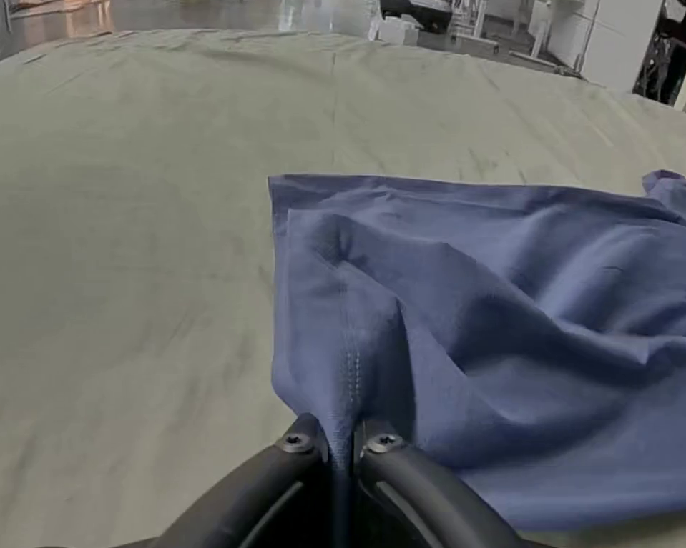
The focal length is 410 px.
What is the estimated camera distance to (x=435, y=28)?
3.397 metres

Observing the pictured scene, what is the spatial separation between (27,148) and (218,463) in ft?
1.512

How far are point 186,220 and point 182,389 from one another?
0.523ft

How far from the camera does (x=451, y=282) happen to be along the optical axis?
218mm

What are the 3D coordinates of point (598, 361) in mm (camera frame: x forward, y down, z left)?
(194, 51, -140)

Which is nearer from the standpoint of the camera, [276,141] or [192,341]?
[192,341]

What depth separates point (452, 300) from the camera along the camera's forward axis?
211 millimetres

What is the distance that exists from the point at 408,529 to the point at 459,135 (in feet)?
1.682

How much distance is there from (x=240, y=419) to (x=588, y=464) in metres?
0.180

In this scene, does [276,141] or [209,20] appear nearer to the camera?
[276,141]

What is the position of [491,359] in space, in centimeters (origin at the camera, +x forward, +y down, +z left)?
(19.7, 4.5, -7.6)

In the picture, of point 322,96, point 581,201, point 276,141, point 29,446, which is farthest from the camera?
point 322,96

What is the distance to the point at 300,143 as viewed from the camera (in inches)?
17.26

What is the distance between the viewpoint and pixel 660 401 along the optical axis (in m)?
0.179

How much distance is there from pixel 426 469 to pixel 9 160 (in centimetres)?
54.3

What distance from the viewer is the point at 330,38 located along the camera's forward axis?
2.797 feet

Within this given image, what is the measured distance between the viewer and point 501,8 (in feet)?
14.431

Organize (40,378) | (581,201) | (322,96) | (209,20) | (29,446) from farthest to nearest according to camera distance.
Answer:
(209,20)
(322,96)
(581,201)
(40,378)
(29,446)

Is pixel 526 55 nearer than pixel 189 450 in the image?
No

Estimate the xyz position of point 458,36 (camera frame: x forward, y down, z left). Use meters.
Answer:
(3.321, -2.239, -1.106)

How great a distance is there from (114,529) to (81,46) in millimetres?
1057

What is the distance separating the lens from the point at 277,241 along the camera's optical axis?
0.308 metres

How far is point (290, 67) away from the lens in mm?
647
